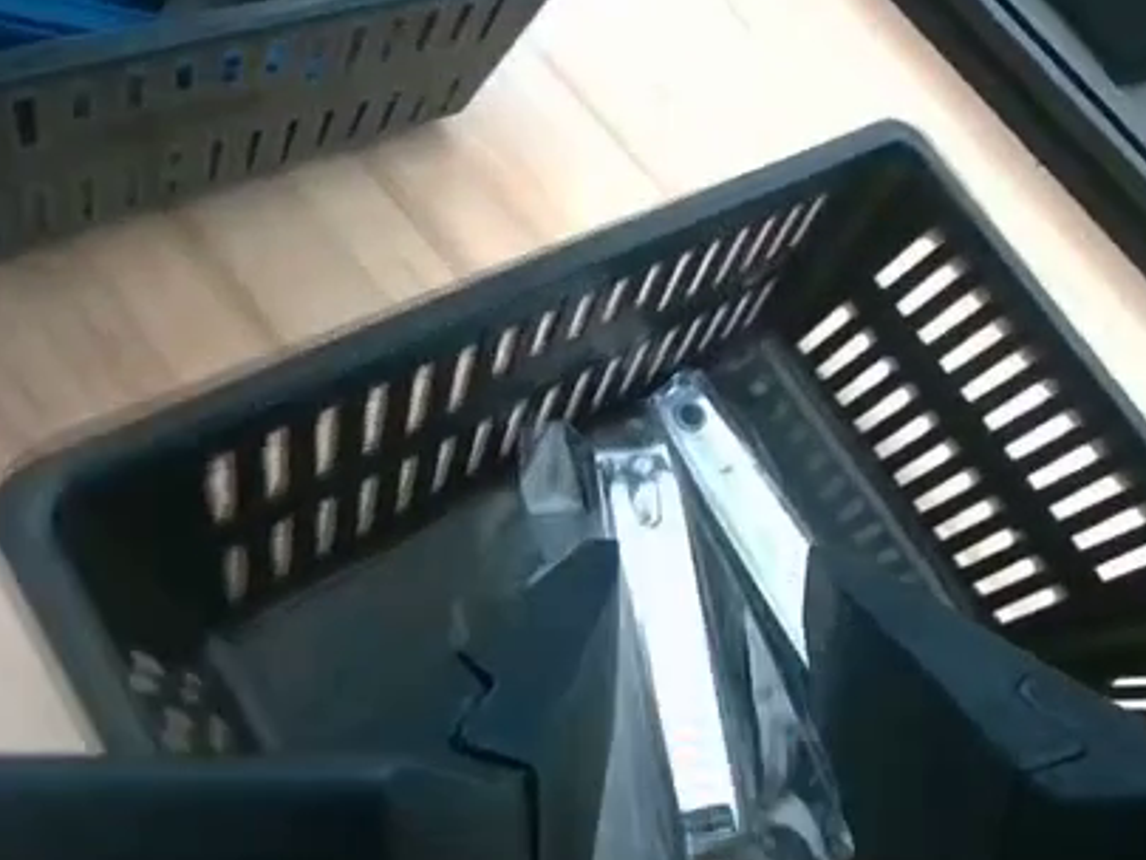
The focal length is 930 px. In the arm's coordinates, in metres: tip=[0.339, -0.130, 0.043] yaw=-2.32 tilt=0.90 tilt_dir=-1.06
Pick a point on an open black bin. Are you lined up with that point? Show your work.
Open black bin: pixel (991, 442)
Where the gripper would land, going straight down: (580, 681)
Offset right in the picture: about 0.073 m
Offset up in the picture: about 0.046 m
Picture right, in the arm's axes = (cos(yaw), sin(yaw)) = (cos(-2.32), sin(-2.32)) = (-0.681, -0.732)
Picture up, in the arm's axes = (-sin(yaw), cos(yaw)) = (0.732, -0.681)
Move = offset right * picture right + offset up * picture up = 0.073 * (-0.681, -0.732) + 0.046 * (0.732, -0.681) = (-0.016, -0.085) m
Target = tip + move = (0.339, -0.130) + (-0.016, -0.085) = (0.323, -0.215) m
Length of the move = sqrt((-0.016)^2 + (-0.085)^2) = 0.086 m
Lined up (within 0.02 m)? 0.086 >= 0.02, so no
